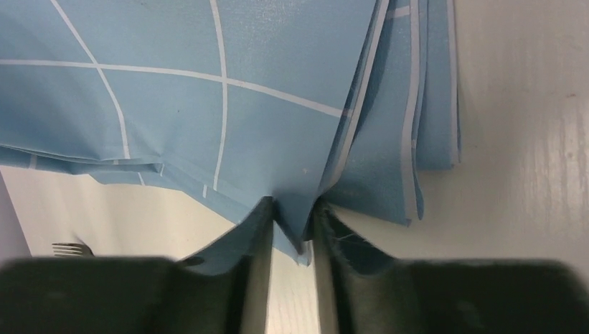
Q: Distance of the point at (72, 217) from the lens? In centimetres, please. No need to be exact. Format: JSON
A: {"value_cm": 38}
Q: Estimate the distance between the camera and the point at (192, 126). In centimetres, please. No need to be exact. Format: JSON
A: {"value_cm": 17}
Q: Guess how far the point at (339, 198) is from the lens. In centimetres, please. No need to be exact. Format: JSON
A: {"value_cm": 13}
